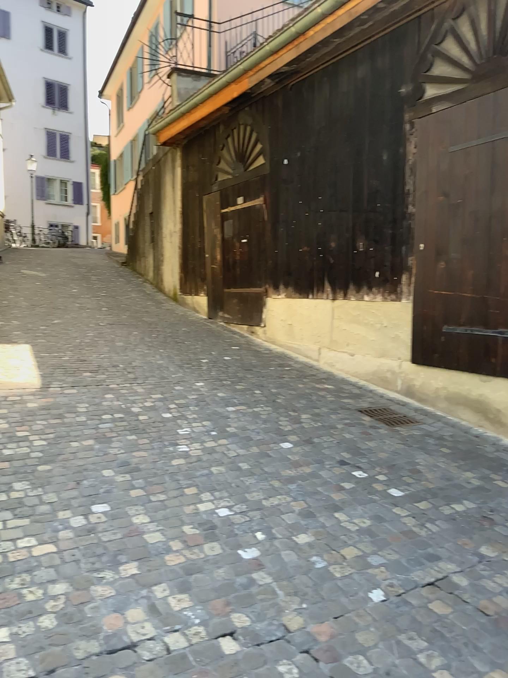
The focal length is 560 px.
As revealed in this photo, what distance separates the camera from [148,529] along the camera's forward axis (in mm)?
2924

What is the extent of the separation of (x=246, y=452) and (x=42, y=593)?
1.86 m

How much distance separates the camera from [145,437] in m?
4.14

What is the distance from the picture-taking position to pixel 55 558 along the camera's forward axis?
2617 mm

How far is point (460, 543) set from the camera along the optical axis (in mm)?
3018

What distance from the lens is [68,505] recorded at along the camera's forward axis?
3.10 metres

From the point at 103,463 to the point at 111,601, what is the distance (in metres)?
1.38

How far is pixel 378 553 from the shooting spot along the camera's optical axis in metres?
2.86

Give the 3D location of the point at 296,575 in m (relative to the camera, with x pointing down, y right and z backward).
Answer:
(1.11, 0.19, -2.63)

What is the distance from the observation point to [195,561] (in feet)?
8.78

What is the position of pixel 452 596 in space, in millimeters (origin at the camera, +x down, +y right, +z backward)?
(1174, 896, -2559)

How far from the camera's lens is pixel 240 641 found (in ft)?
7.15

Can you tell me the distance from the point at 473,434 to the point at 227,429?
2118 millimetres

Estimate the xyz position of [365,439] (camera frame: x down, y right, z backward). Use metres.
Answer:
(0.81, 0.87, -4.47)

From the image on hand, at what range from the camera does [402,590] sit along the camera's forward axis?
8.43 ft

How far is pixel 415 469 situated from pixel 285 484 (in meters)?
1.01

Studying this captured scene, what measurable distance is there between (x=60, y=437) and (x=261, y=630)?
231cm
